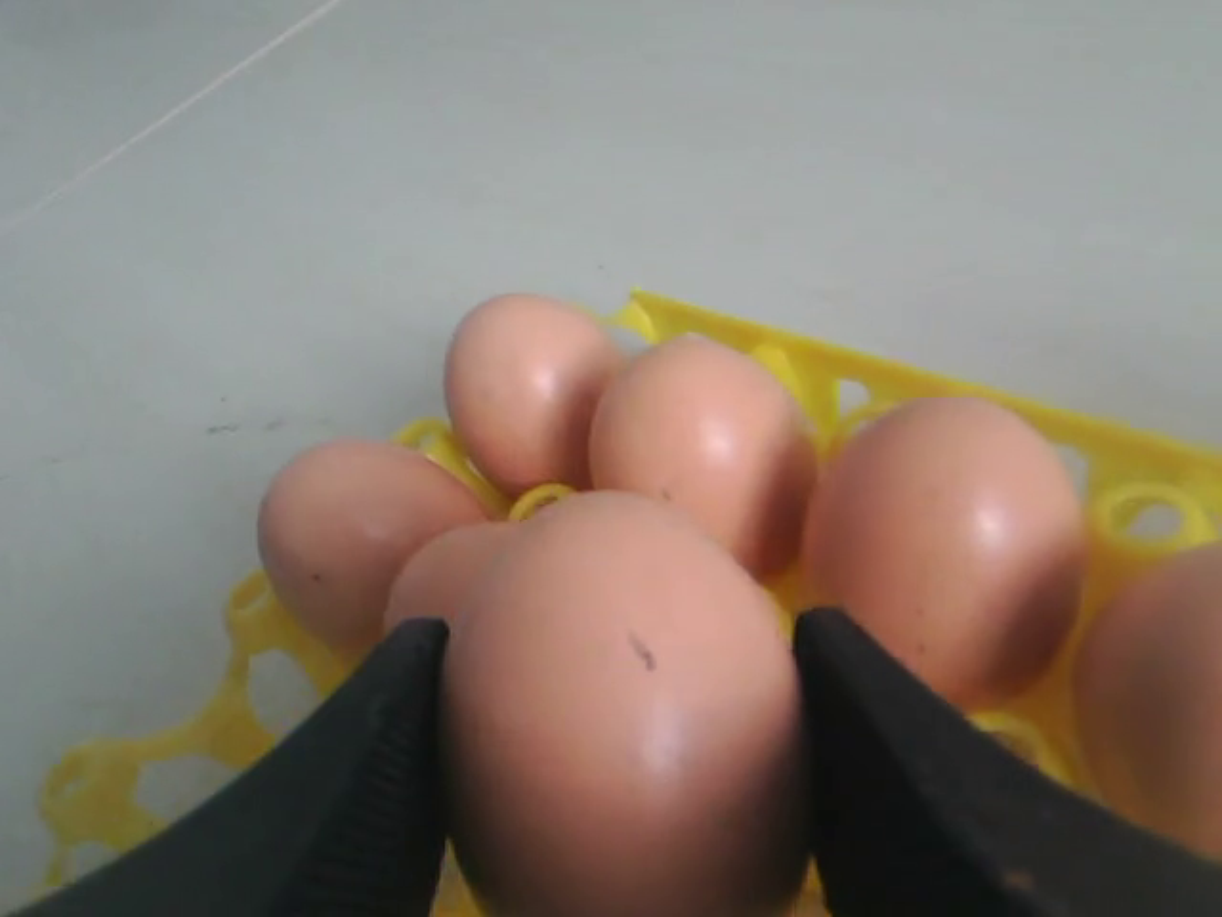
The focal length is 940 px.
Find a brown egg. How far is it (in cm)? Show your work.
Pixel: (621, 705)
Endpoints: (443, 703), (799, 703)
Size in the image = 799 - 443 = 356 px
Physical size ~ 3.8 cm
Depth = focal length * physical size / size in the image = 940 * 3.8 / 356 = 10.0 cm
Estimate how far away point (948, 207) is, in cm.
29.3
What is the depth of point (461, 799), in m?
0.100
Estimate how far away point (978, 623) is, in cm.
13.4
